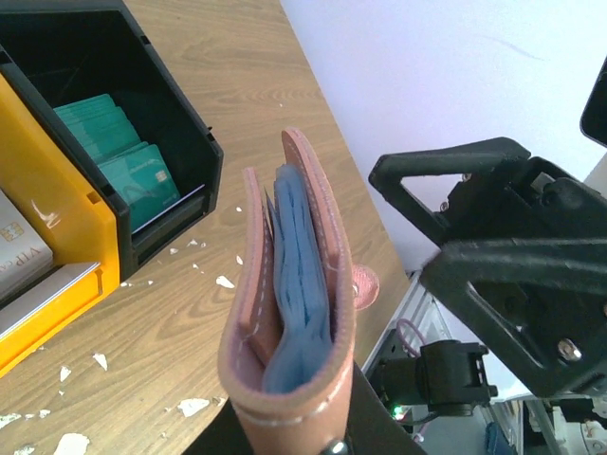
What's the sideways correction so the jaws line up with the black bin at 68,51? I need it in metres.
0.186 metres to the left, approximately.
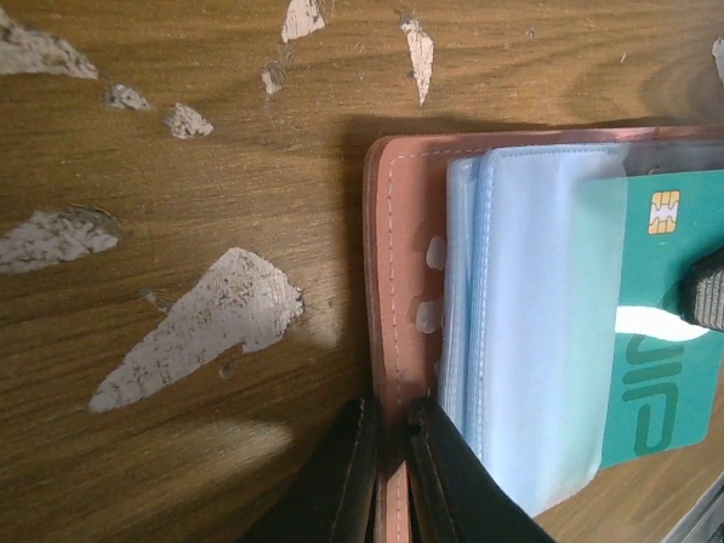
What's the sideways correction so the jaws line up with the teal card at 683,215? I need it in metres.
0.077 metres to the right, approximately.
